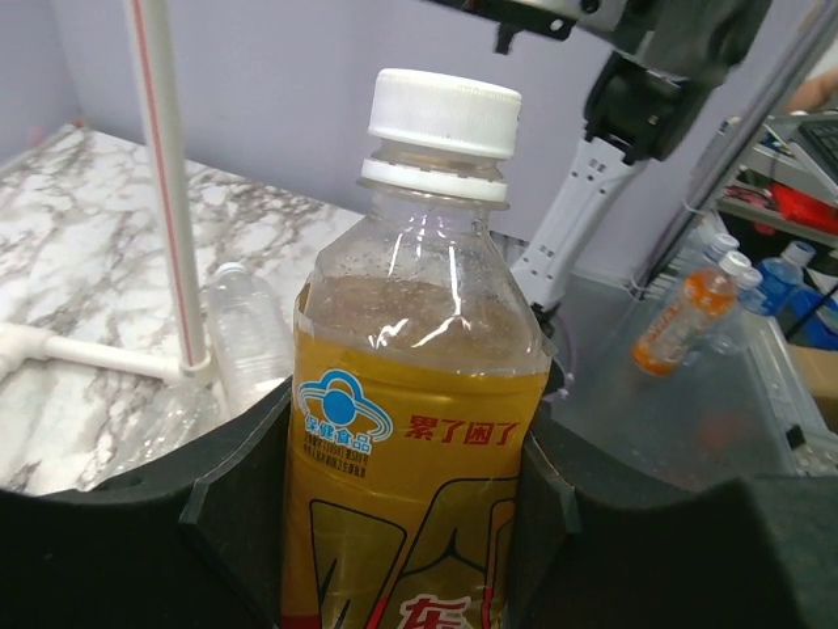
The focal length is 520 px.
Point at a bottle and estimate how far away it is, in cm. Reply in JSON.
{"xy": [423, 363], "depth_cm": 8.8}
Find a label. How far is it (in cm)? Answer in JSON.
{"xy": [406, 452], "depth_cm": 9.3}
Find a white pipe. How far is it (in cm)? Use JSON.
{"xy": [155, 59], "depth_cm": 32.3}
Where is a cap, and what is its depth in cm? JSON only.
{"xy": [799, 254], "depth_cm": 73.8}
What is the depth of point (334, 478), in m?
0.10
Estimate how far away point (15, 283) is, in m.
0.63
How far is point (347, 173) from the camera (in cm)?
90.4
